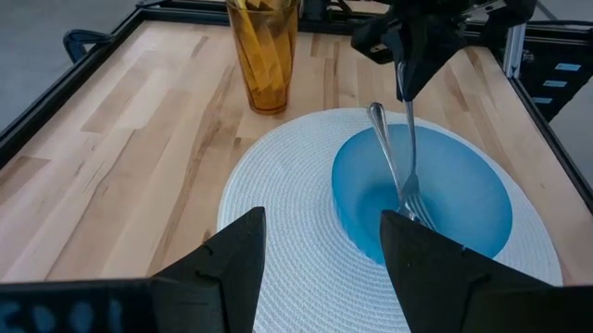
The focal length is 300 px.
Sideways move to line up with the fork at pixel (413, 174), please.
Right: 129mm

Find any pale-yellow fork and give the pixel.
Pale-yellow fork not found

